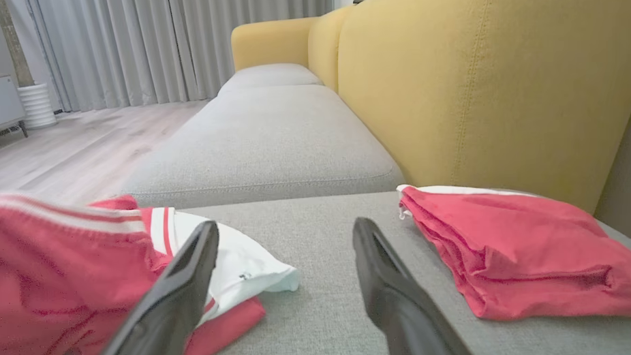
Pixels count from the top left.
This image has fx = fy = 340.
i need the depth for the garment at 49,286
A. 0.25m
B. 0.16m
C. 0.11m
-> B. 0.16m
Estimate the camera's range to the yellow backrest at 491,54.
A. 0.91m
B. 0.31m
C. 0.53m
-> C. 0.53m
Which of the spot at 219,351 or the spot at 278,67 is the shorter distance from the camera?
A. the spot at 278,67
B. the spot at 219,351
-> B. the spot at 219,351
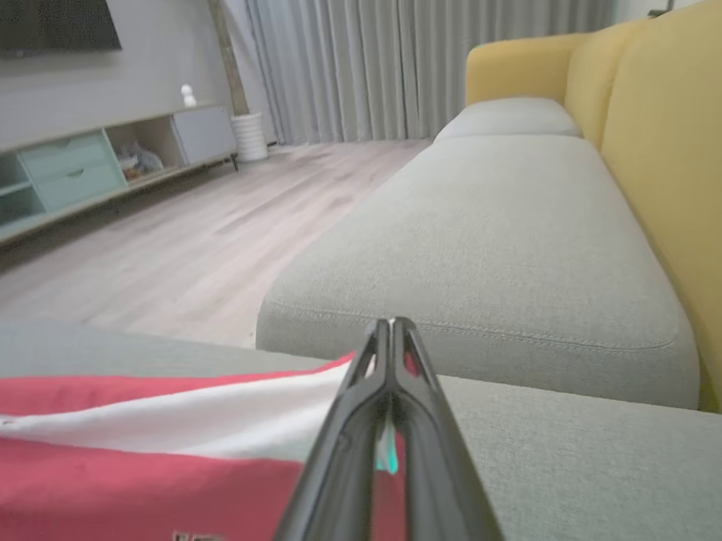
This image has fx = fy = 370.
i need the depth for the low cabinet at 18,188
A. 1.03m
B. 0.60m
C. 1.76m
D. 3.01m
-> C. 1.76m
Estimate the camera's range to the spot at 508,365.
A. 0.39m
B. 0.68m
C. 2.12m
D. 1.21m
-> A. 0.39m
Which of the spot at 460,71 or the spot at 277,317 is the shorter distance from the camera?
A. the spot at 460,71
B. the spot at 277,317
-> B. the spot at 277,317
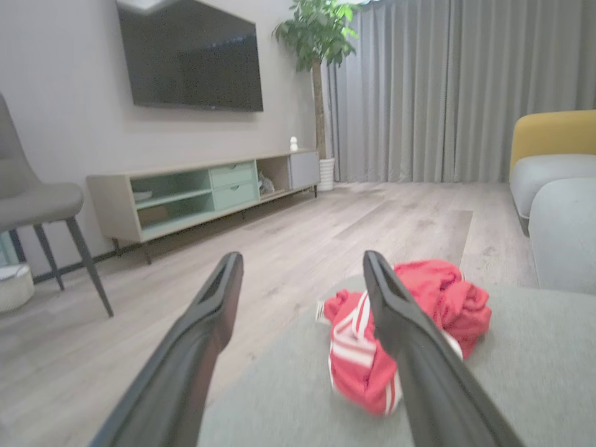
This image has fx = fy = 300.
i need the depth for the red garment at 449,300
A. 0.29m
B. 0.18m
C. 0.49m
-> A. 0.29m
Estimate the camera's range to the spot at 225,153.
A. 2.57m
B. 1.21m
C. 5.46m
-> A. 2.57m
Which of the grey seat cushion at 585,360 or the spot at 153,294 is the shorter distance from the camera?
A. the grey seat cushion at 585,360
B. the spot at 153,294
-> A. the grey seat cushion at 585,360
